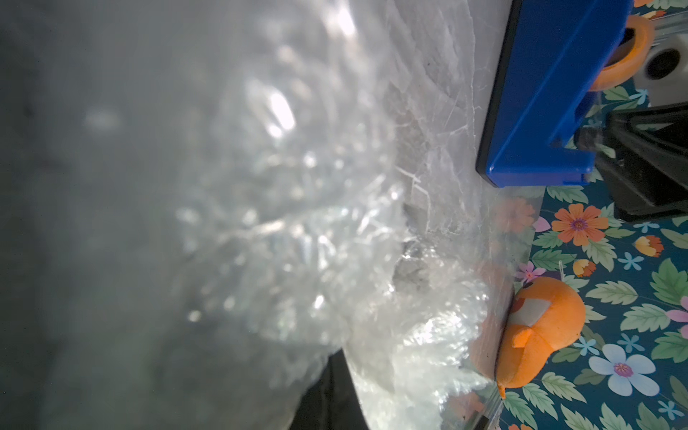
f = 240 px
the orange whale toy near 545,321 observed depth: 41.6cm
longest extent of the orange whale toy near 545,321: 18.0cm
